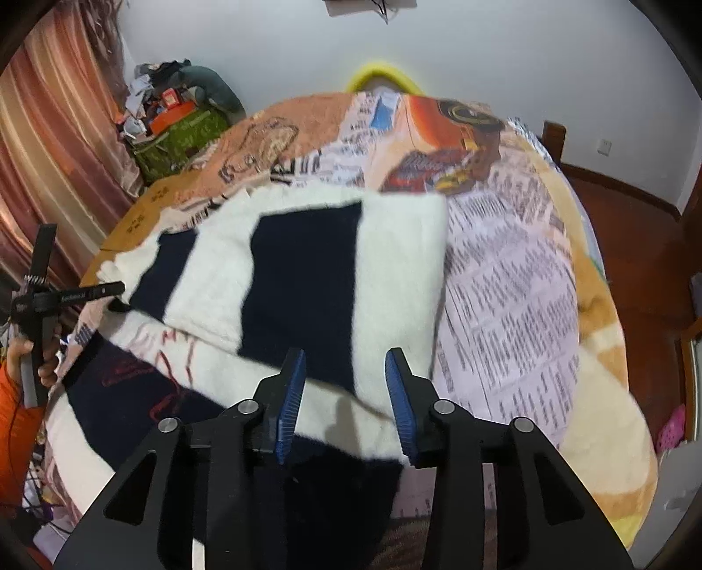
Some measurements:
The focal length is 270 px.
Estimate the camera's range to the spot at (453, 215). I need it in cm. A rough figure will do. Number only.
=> 24
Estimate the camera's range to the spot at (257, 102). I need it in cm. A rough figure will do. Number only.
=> 128
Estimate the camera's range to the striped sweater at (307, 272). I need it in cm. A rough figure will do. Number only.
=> 20
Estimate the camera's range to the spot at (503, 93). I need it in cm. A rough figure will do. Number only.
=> 87
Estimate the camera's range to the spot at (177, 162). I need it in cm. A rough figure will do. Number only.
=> 124
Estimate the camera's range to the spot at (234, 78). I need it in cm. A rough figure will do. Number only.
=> 115
